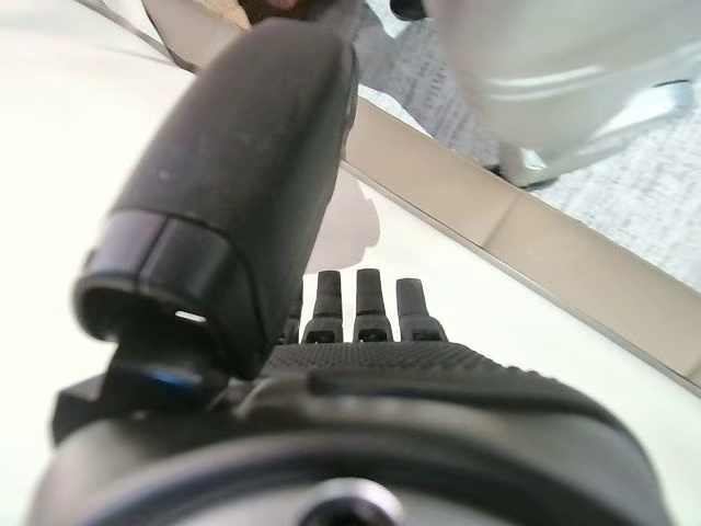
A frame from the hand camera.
Question: Of pixel (x=387, y=261) and pixel (x=125, y=43), is the latter farther from the camera?
Answer: yep

Question: In terms of distance from the camera, does pixel (x=605, y=391) exceed pixel (x=416, y=23)?
Answer: nope

Question: What distance separates pixel (x=658, y=418) from pixel (x=387, y=261)? Reply in plain English.
Answer: It's about 19.4 cm.

Question: distance pixel (x=125, y=43) and pixel (x=416, y=23)
Reply in plain English.
Answer: My estimate is 46.9 cm.

